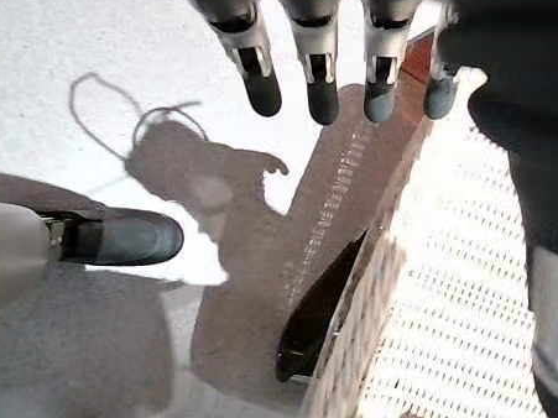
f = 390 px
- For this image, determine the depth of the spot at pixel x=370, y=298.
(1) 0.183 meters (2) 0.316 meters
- 1
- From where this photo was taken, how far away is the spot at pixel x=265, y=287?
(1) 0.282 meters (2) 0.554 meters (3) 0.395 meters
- 2
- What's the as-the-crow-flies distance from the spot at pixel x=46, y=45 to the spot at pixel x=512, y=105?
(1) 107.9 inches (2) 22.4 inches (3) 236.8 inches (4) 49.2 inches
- 2
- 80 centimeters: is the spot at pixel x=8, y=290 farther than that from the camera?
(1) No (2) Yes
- 1
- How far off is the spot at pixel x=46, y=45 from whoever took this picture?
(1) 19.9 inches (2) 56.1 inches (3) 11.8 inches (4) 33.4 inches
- 1
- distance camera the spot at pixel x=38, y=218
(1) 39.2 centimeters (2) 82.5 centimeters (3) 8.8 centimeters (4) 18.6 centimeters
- 1
